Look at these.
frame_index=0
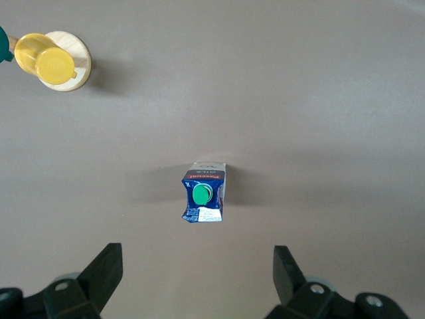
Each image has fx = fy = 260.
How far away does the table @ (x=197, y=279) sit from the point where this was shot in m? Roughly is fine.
~0.67 m
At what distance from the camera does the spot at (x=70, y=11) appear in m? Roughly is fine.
~0.58 m
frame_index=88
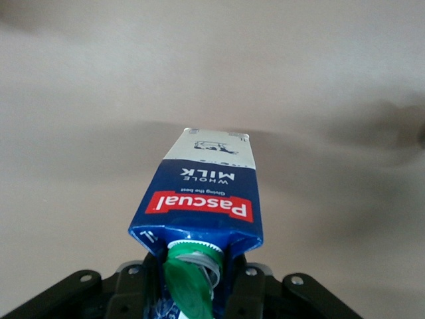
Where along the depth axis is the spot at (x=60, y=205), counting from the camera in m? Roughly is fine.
~0.49 m
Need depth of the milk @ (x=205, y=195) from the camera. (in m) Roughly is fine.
~0.14 m
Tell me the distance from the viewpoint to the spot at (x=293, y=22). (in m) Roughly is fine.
~0.39 m
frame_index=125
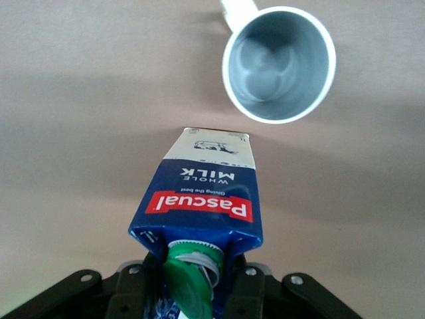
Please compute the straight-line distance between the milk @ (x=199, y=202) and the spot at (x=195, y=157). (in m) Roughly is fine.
~0.06 m
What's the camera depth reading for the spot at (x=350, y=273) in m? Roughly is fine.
~0.37 m
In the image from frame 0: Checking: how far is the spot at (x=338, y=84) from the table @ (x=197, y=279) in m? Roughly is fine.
~0.59 m
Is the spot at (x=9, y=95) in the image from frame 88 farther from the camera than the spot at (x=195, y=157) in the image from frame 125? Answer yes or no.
yes
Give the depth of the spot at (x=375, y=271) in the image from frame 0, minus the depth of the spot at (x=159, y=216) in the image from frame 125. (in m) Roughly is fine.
0.52 m
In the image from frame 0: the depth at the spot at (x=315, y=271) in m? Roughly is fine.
~0.65 m
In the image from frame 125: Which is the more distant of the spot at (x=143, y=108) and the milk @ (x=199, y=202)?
the spot at (x=143, y=108)
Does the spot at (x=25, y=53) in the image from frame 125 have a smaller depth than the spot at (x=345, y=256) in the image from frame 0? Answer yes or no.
yes
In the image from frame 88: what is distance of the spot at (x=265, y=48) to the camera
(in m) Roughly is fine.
~0.40 m
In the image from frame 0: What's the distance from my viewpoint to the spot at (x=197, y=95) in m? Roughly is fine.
~0.59 m
